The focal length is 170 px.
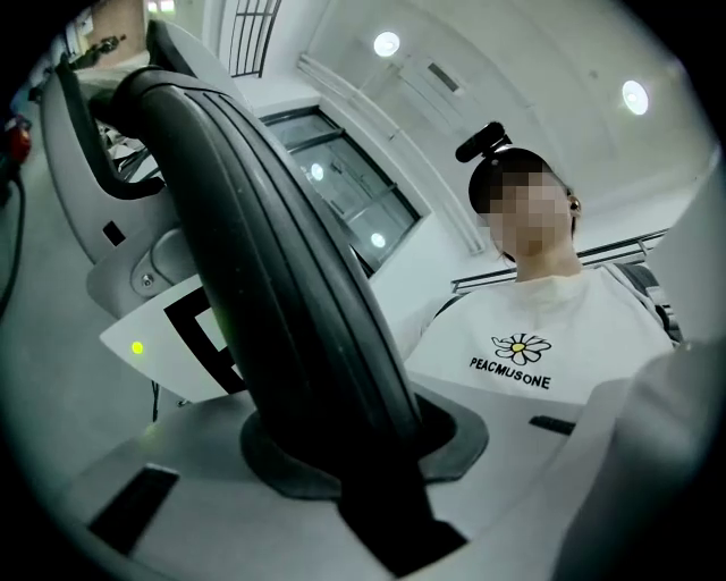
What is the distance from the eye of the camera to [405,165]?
3.234 m

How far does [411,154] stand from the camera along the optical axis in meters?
2.987

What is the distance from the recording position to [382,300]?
2.463m

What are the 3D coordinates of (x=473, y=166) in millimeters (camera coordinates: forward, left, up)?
(2685, -2253, 2472)

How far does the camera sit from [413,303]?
2.729 meters

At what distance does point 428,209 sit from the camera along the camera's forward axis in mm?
3468

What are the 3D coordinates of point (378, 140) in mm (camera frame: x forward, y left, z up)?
(3008, -349, 3179)

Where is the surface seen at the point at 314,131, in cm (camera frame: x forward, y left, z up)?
(280.1, 99.1, 331.0)

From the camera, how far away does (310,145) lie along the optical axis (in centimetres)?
272.7

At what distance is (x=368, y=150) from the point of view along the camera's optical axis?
10.482 feet

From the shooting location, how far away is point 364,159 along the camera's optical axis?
10.940 feet

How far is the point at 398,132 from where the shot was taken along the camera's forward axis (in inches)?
106.47
